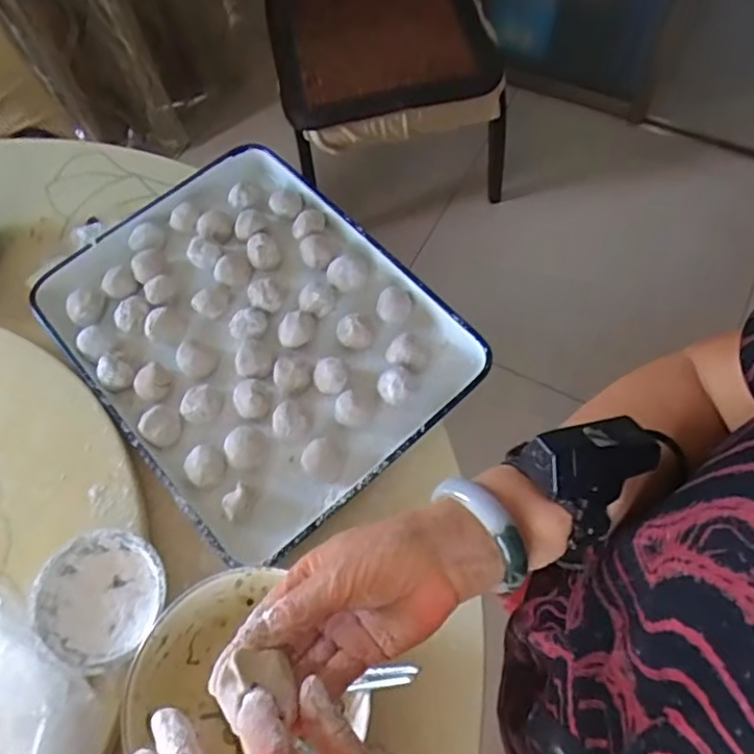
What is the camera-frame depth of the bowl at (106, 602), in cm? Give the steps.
Opposite edges: (98, 529), (98, 673)
Actual size across the line of sight ~ 13.3 cm
Apparent size = 673 - 529 = 144 px
Focal length ~ 630 px
Depth = focal length * actual size / apparent size = 630 * 13.3 / 144 = 58.2 cm
